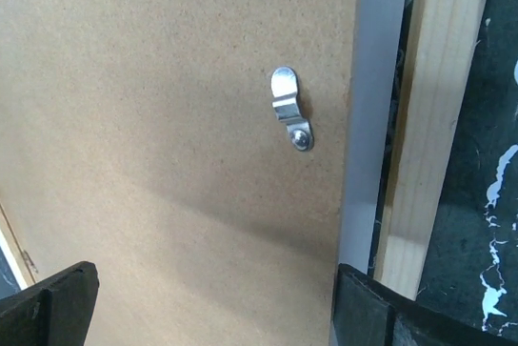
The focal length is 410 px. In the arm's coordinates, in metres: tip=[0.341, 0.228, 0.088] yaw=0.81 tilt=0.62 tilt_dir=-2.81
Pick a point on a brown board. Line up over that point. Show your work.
Brown board: pixel (154, 181)
Spot straight below the gripper: (248, 233)
Error right in the image ≈ -0.054 m
Error up in the image ≈ 0.005 m
Image right, in the arm's axes = (cos(yaw), sin(yaw)) = (cos(0.81), sin(0.81)) = (0.689, 0.724)
Image up, in the arm's axes = (-sin(yaw), cos(yaw)) = (-0.724, 0.689)
Move = error right × image right + error up × image up = -0.054 × (0.689, 0.724) + 0.005 × (-0.724, 0.689) = (-0.041, -0.036) m
Target = tip + move = (0.341, 0.228) + (-0.041, -0.036) = (0.300, 0.192) m
Distance to move = √((-0.041)² + (-0.036)²) = 0.055 m
Lined up before moving (within 0.02 m)? 0.055 ≥ 0.02, so no
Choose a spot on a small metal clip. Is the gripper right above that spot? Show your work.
Small metal clip: pixel (283, 80)
Spot straight below the gripper: (248, 233)
Error right in the image ≈ 0.012 m
Error up in the image ≈ 0.064 m
Image right, in the arm's axes = (cos(yaw), sin(yaw)) = (cos(0.81), sin(0.81)) = (0.689, 0.724)
Image up, in the arm's axes = (-sin(yaw), cos(yaw)) = (-0.724, 0.689)
Move = error right × image right + error up × image up = 0.012 × (0.689, 0.724) + 0.064 × (-0.724, 0.689) = (-0.038, 0.053) m
Target = tip + move = (0.341, 0.228) + (-0.038, 0.053) = (0.303, 0.281) m
Distance to move = √((-0.038)² + 0.053²) = 0.065 m
Lined up (within 0.02 m)? 0.065 ≥ 0.02, so no
